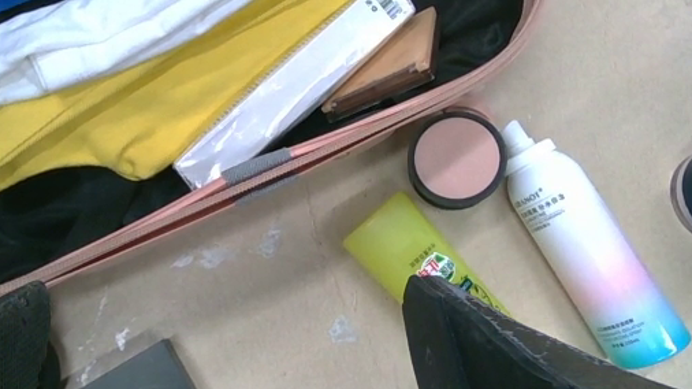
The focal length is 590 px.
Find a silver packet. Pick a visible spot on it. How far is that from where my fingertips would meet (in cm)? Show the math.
Where the fingertips would meet: at (235, 288), depth ~ 14.8 cm
Silver packet: at (294, 84), depth ~ 32.8 cm
Ahead = object depth - fingertip depth = 32.8 - 14.8 = 18.0 cm
Right of the fingertips ~ 2.3 cm
Down from the fingertips ~ -8.4 cm
Total distance = sqrt(ahead**2 + right**2 + down**2) = sqrt(18.0**2 + 2.3**2 + (-8.4)**2) = 20.0 cm
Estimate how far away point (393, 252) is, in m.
0.336
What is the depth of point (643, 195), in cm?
38.3
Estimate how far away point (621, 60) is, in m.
0.404
